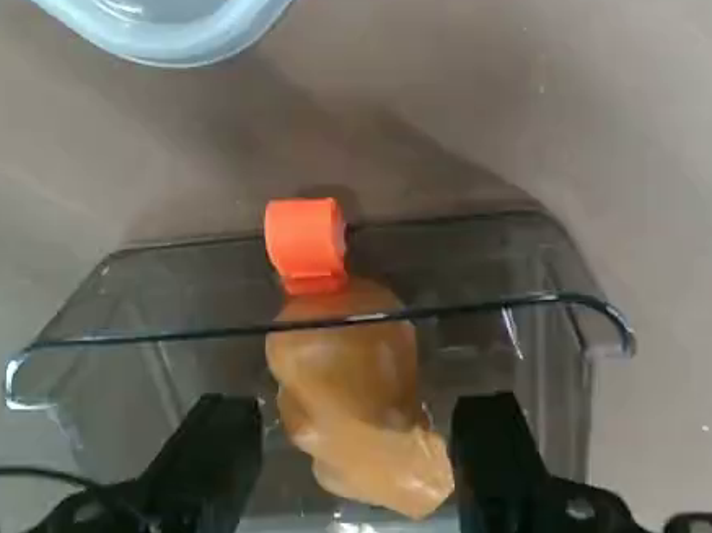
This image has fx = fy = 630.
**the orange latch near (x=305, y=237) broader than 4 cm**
nope

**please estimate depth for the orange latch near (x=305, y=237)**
approximately 0.135 m

